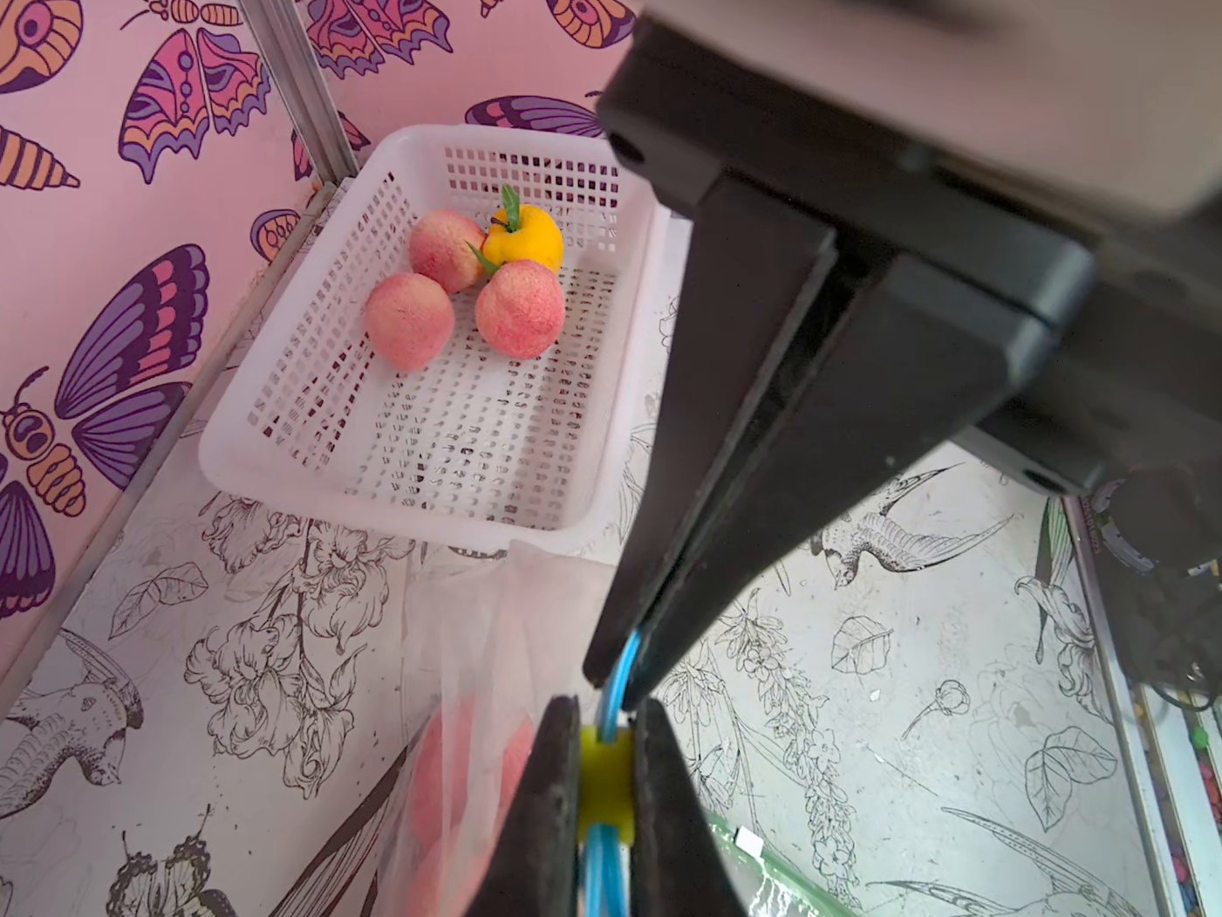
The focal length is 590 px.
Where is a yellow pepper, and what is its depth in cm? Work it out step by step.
Position in the image: (534, 240)
Opposite edges: (491, 222), (563, 248)
Apparent size = sqrt((563 - 491)^2 + (248 - 222)^2) = 77 px
Actual size: about 6.6 cm
Distance = focal length * actual size / apparent size = 590 * 6.6 / 77 = 50.6 cm
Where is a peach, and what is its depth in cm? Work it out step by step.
Position in the image: (406, 312)
Opposite edges: (377, 350), (441, 286)
Apparent size = sqrt((441 - 377)^2 + (350 - 286)^2) = 91 px
Actual size: about 7.0 cm
Distance = focal length * actual size / apparent size = 590 * 7.0 / 91 = 45.4 cm
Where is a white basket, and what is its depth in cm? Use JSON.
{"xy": [475, 450], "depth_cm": 47.5}
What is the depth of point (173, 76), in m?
0.486
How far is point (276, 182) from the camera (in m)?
0.618
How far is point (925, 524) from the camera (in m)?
0.441
